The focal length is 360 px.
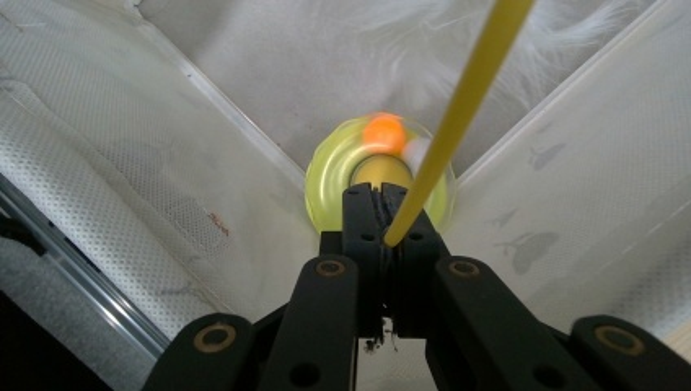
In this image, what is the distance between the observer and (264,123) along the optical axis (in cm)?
26.6

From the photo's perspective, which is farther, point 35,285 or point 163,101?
point 35,285

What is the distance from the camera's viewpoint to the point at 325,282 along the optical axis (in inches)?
2.79

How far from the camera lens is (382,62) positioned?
0.248 meters

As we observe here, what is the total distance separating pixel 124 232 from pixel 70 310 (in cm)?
129.8

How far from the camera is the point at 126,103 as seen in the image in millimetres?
151

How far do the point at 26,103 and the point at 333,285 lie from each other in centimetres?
10.5

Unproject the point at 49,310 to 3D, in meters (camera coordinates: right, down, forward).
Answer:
(-0.906, 0.351, 1.075)

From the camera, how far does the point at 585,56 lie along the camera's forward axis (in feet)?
0.759

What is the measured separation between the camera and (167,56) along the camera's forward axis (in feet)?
0.851

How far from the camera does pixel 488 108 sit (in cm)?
24.4

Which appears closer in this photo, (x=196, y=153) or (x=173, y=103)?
(x=196, y=153)

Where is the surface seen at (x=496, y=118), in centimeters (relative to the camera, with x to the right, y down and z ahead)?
(10.4, -5.4, 24.4)

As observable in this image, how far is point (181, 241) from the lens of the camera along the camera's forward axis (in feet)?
0.353

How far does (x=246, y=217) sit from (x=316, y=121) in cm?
12.4

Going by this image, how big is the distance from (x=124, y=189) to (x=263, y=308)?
0.182 ft
